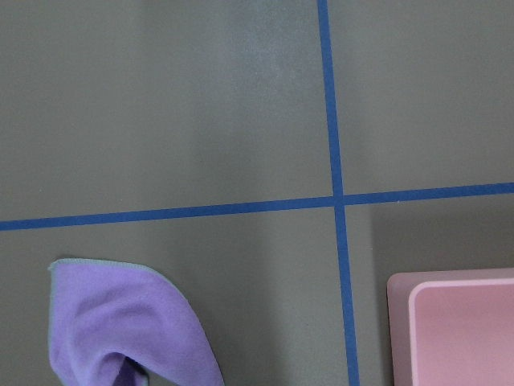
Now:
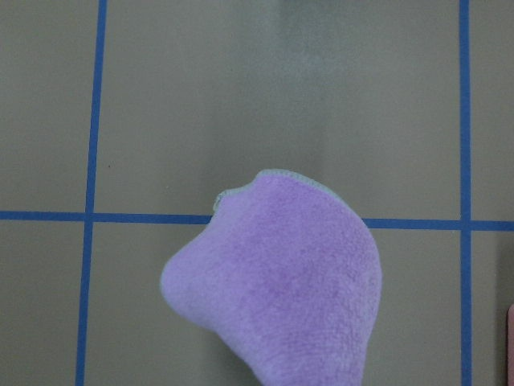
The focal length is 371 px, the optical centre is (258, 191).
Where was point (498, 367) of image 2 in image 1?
[382, 342]
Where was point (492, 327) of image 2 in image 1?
[373, 301]
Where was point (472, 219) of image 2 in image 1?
[344, 193]
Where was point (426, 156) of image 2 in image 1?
[295, 135]
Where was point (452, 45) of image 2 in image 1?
[312, 21]
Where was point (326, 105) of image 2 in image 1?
[193, 93]
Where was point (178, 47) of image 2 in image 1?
[44, 48]
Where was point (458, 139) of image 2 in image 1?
[324, 115]
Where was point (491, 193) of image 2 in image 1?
[361, 166]
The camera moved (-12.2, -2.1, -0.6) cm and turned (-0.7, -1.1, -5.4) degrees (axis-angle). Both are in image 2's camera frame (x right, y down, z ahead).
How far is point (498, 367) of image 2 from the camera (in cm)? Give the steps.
Same point in image 1: (382, 342)
Lens distortion: small
Corrected for the turn = (382, 342) rotated by (0.7, 1.1, 5.4) degrees = (375, 349)
Parallax in x = 375 - 498 = -123 px
Pixels from centre = 375 - 258 = 117 px
Depth = (focal length * move right - pixels from centre * move ahead) / parallax = (371 * (-12.2) - 117 * (-0.6)) / (-123) = (-4526.2 - (-70.2)) / (-123) = -4456 / (-123) = 36.2 cm
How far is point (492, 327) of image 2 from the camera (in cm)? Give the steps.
Same point in image 1: (373, 301)
Lens distortion: small
Corrected for the turn = (373, 301) rotated by (0.7, 1.1, 5.4) degrees = (370, 307)
Parallax in x = 370 - 492 = -122 px
Pixels from centre = 370 - 258 = 112 px
Depth = (focal length * move right - pixels from centre * move ahead) / parallax = (371 * (-12.2) - 112 * (-0.6)) / (-122) = (-4526.2 - (-67.2)) / (-122) = -4459 / (-122) = 36.5 cm
